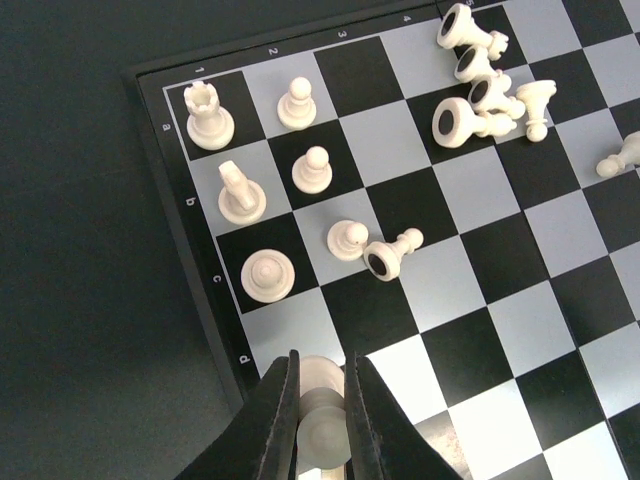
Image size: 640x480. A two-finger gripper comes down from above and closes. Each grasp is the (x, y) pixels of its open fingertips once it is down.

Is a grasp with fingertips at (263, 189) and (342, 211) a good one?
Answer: No

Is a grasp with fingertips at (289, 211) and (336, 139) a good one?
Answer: Yes

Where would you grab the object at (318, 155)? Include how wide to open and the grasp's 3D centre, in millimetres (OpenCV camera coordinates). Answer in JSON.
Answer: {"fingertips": [[268, 160], [352, 192]], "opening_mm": 35, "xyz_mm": [-4, -26, 153]}

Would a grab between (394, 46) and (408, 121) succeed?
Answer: No

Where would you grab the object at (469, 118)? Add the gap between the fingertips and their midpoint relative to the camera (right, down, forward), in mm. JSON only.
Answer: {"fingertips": [[409, 129], [484, 131]], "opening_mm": 34, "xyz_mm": [53, -47, 165]}

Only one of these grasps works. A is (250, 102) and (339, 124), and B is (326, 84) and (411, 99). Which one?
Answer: A

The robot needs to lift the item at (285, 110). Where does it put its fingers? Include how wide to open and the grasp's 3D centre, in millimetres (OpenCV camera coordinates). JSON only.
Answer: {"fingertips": [[280, 144], [311, 72]], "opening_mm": 34, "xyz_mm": [-10, -54, 156]}

